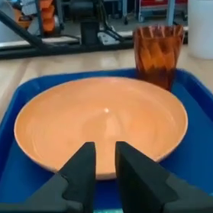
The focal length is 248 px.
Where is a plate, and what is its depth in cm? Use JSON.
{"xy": [101, 126], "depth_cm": 38.8}
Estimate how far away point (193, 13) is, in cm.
55.6
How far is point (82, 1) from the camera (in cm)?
63.9
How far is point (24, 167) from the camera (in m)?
0.332
